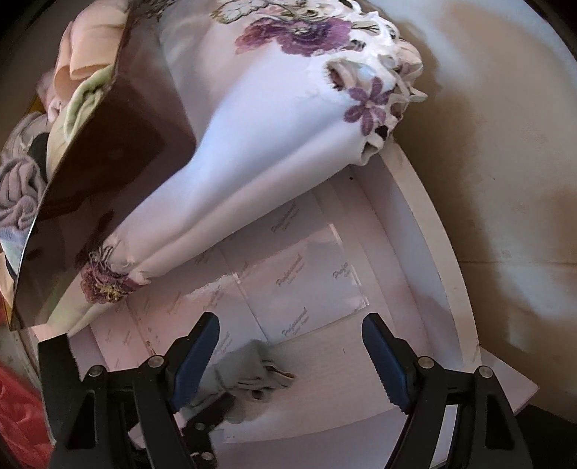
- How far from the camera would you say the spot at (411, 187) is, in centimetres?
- approx. 13.8 centimetres
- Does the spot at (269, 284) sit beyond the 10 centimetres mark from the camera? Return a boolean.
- true
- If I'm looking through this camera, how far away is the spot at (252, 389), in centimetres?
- approx. 19.7 centimetres
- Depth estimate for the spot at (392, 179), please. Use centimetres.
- approx. 14.4 centimetres
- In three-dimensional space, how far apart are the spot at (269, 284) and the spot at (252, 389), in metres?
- approx. 0.112 metres
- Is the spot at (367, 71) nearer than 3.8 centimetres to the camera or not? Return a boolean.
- false
